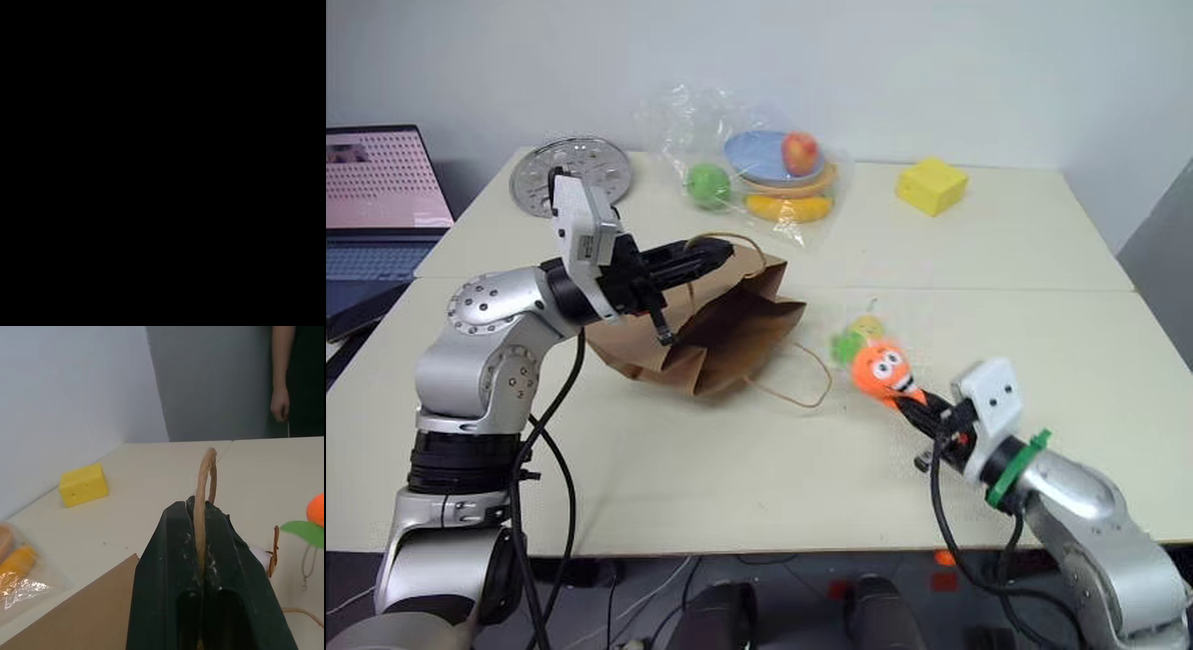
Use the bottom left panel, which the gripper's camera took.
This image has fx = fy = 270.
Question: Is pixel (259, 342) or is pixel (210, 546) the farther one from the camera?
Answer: pixel (259, 342)

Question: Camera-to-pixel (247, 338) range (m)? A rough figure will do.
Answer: about 0.90 meters

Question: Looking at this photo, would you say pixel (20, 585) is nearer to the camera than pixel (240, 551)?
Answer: no

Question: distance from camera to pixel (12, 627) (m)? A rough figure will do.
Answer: about 0.33 meters

